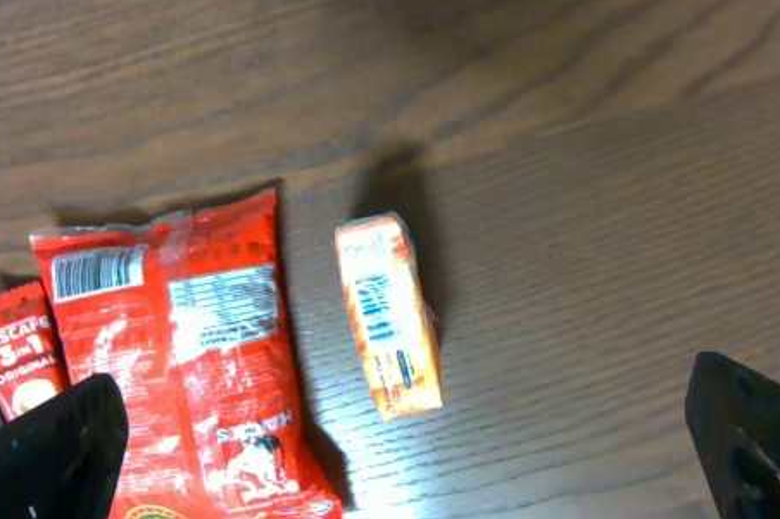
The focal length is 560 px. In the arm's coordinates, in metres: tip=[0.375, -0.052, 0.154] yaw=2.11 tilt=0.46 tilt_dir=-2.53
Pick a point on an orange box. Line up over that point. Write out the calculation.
Orange box: pixel (390, 319)
Where the gripper would land: (404, 311)
Error right in the picture ≈ -0.006 m
Error up in the picture ≈ -0.004 m
Picture right, in the arm's axes = (cos(yaw), sin(yaw)) = (cos(2.11), sin(2.11)) = (-0.513, 0.858)
Picture up, in the arm's axes = (-sin(yaw), cos(yaw)) = (-0.858, -0.513)
Move = error right * picture right + error up * picture up = -0.006 * (-0.513, 0.858) + (-0.004) * (-0.858, -0.513) = (0.007, -0.003) m
Target = tip + move = (0.375, -0.052) + (0.007, -0.003) = (0.382, -0.055) m
Distance to move = sqrt(0.007^2 + (-0.003)^2) = 0.008 m
Lined up before the move (within 0.02 m)? 0.008 < 0.02, so yes
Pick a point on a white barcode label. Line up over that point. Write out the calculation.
White barcode label: pixel (95, 271)
Where the gripper would land: (404, 311)
Error right in the picture ≈ -0.131 m
Error up in the picture ≈ 0.012 m
Picture right, in the arm's axes = (cos(yaw), sin(yaw)) = (cos(2.11), sin(2.11)) = (-0.513, 0.858)
Picture up, in the arm's axes = (-sin(yaw), cos(yaw)) = (-0.858, -0.513)
Move = error right * picture right + error up * picture up = -0.131 * (-0.513, 0.858) + 0.012 * (-0.858, -0.513) = (0.057, -0.119) m
Target = tip + move = (0.375, -0.052) + (0.057, -0.119) = (0.432, -0.171) m
Distance to move = sqrt(0.057^2 + (-0.119)^2) = 0.132 m
Lined up before the move (within 0.02 m)? 0.132 >= 0.02, so no
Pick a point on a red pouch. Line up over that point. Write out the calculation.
Red pouch: pixel (7, 323)
Where the gripper would land: (404, 311)
Error right in the picture ≈ -0.172 m
Error up in the picture ≈ -0.011 m
Picture right, in the arm's axes = (cos(yaw), sin(yaw)) = (cos(2.11), sin(2.11)) = (-0.513, 0.858)
Picture up, in the arm's axes = (-sin(yaw), cos(yaw)) = (-0.858, -0.513)
Move = error right * picture right + error up * picture up = -0.172 * (-0.513, 0.858) + (-0.011) * (-0.858, -0.513) = (0.098, -0.142) m
Target = tip + move = (0.375, -0.052) + (0.098, -0.142) = (0.473, -0.194) m
Distance to move = sqrt(0.098^2 + (-0.142)^2) = 0.173 m
Lined up before the move (within 0.02 m)? 0.173 >= 0.02, so no
